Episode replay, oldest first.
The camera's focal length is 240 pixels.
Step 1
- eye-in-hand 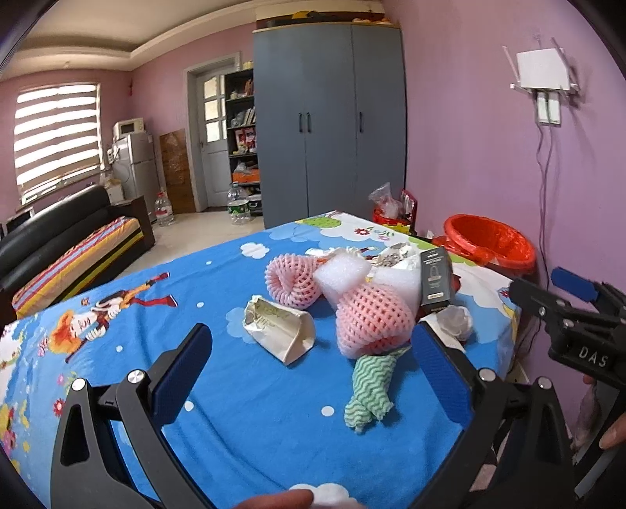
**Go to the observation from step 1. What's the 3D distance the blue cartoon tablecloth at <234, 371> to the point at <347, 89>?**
76.1 inches.

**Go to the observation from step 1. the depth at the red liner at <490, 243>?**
22.5 inches.

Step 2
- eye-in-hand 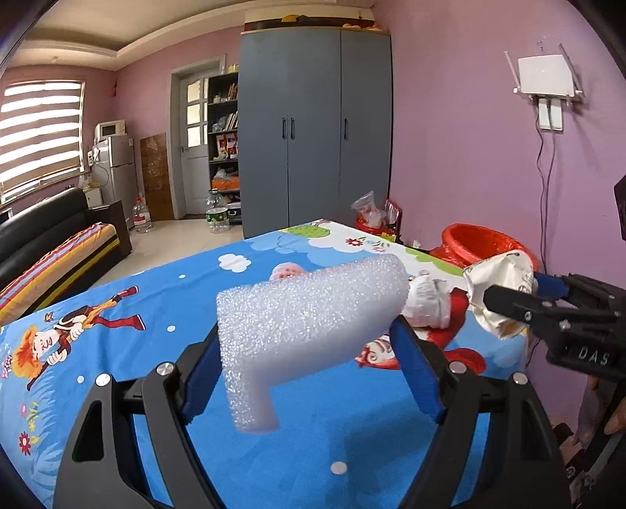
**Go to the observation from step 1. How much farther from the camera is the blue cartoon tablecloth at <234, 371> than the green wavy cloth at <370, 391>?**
2.2 inches.

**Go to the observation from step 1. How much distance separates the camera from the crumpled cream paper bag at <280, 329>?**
11.2 inches.

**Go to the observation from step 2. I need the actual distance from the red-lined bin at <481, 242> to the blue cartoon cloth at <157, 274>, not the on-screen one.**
31.7 inches.

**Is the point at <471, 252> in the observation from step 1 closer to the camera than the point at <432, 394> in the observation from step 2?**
No.

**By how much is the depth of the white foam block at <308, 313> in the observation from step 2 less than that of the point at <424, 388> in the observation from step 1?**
4.6 inches.

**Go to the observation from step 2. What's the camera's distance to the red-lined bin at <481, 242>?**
22.0 inches.

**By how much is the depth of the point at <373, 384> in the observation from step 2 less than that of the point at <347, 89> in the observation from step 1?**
50.9 inches.

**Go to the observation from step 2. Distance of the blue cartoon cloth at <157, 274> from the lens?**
16.0 inches.

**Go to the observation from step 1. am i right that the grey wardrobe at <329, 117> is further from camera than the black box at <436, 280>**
Yes.

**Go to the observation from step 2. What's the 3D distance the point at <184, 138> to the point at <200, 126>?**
11.5 inches.

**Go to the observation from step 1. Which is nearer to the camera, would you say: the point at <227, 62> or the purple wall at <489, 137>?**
The purple wall at <489, 137>.

